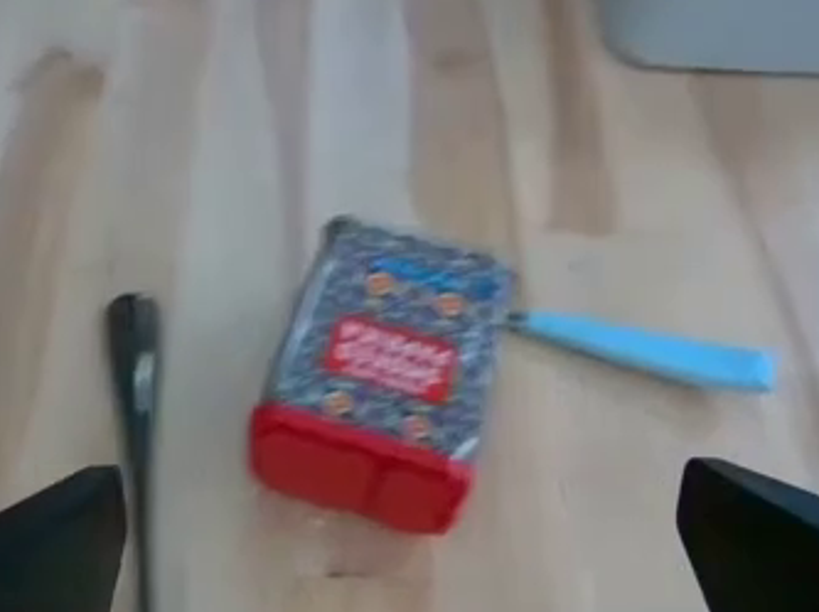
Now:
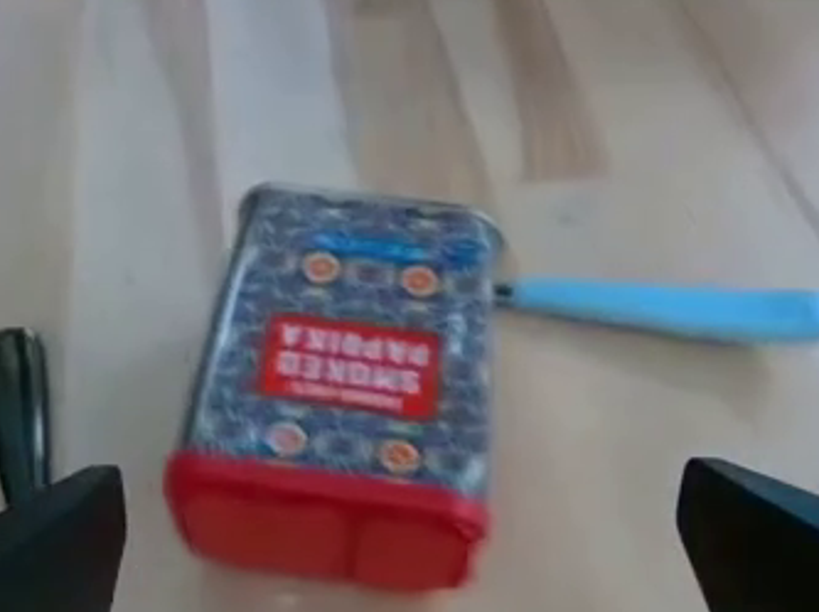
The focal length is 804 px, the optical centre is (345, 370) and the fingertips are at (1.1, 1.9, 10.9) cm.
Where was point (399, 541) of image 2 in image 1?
[406, 491]
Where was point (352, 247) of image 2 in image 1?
[405, 271]
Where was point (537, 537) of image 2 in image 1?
[512, 504]
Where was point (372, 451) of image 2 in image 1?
[398, 421]
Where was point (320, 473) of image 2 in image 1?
[360, 431]
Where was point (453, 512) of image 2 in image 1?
[449, 474]
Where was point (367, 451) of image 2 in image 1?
[395, 420]
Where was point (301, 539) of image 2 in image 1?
[338, 477]
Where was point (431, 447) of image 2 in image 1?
[440, 424]
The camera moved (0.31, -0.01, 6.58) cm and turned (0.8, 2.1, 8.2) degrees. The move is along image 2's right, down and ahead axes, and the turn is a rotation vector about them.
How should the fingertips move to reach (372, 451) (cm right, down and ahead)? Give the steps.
Match in image 1: (398, 421)
Lens distortion: small
Corrected for the turn = (398, 421) rotated by (-0.8, -2.1, -8.2) degrees = (376, 426)
Parallax in y = 426 - 451 = -25 px
Pixels from centre = 426 - 370 = 56 px
Depth = (focal length × move down - pixels from centre × move ahead) / parallax = (804 × (-0.01) - 56 × 6.58) / (-25) = (-8.04 - 368.48) / (-25) = -376.52 / (-25) = 15.1 cm
Right of the camera = (x - centre x) × depth / focal length = (372 - 345) × 15.1 / 804 = 0.5 cm
Down from the camera = (y - centre y) × depth / focal length = (451 - 370) × 15.1 / 804 = 1.5 cm
Offset = (right, down, depth) - fingertips = (0.5, 1.5, 15.1) - (1.1, 1.9, 10.9) = (-0.6, -0.4, 4.2) cm
Would the fingertips close on that exact spot? no
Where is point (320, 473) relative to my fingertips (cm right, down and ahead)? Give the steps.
Match in image 1: (360, 431)
Lens distortion: small
Corrected for the turn = (360, 431) rotated by (-0.8, -2.1, -8.2) degrees = (340, 442)
Parallax in y = 442 - 473 = -31 px
Pixels from centre = 442 - 370 = 72 px
Depth = (focal length × move down - pixels from centre × move ahead) / parallax = (804 × (-0.01) - 72 × 6.58) / (-31) = (-8.04 - 473.76) / (-31) = -481.8 / (-31) = 15.5 cm
Right of the camera = (x - centre x) × depth / focal length = (320 - 345) × 15.5 / 804 = -0.5 cm
Down from the camera = (y - centre y) × depth / focal length = (473 - 370) × 15.5 / 804 = 2.0 cm
Offset = (right, down, depth) - fingertips = (-0.5, 2.0, 15.5) - (1.1, 1.9, 10.9) = (-1.6, 0.1, 4.6) cm
Would the fingertips close on that exact spot? no
